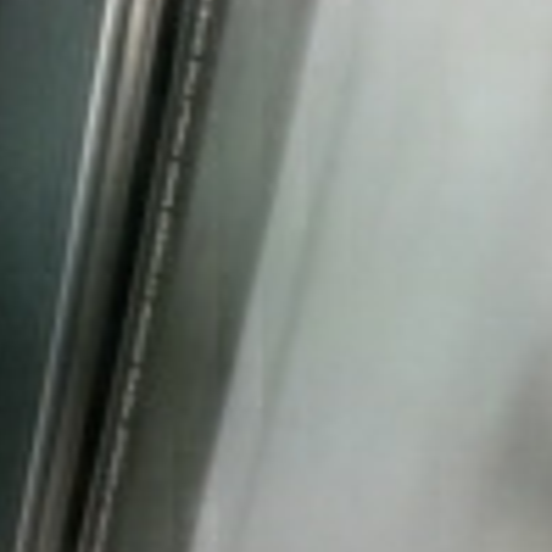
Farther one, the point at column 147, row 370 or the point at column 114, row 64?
the point at column 147, row 370
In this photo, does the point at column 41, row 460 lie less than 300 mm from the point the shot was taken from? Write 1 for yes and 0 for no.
1
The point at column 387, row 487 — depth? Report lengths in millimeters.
201 mm
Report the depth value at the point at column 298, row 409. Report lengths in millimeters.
211 mm
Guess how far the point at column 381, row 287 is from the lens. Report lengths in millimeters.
199 mm
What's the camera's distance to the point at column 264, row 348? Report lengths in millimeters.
214 mm
